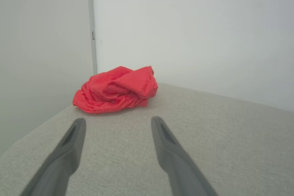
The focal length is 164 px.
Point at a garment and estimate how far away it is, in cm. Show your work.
Position in the image: (116, 89)
Edges: (74, 97), (156, 81)
Apparent size = sqrt((156 - 74)^2 + (97 - 81)^2) = 84 px
Real size: about 19.6 cm
Depth = focal length * real size / apparent size = 164 * 19.6 / 84 = 38.3 cm
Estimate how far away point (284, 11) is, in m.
0.473
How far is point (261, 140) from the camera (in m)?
0.293
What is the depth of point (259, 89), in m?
0.592
